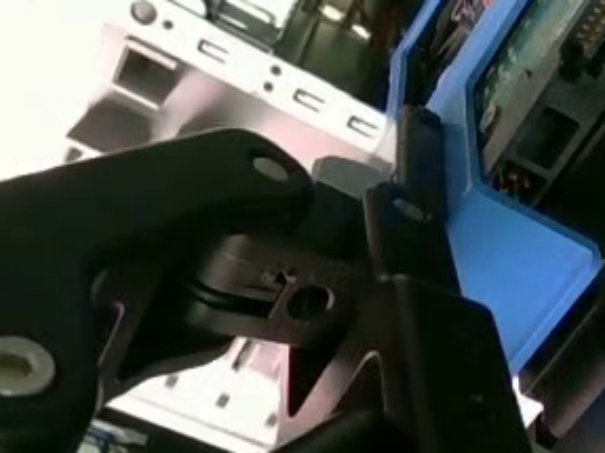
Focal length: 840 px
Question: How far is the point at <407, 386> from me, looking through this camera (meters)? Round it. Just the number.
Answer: 0.08

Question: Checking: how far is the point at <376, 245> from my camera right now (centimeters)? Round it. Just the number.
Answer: 11

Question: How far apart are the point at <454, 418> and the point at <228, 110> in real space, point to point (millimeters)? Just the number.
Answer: 433

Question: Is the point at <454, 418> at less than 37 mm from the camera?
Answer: no

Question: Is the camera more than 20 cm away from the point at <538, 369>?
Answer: no

